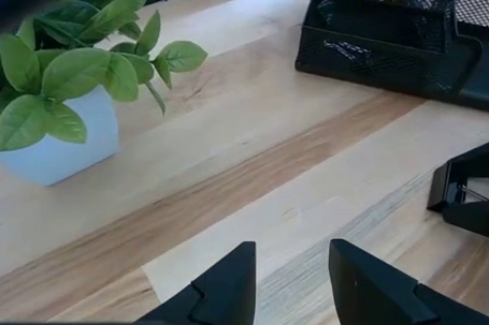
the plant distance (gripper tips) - 119 millimetres
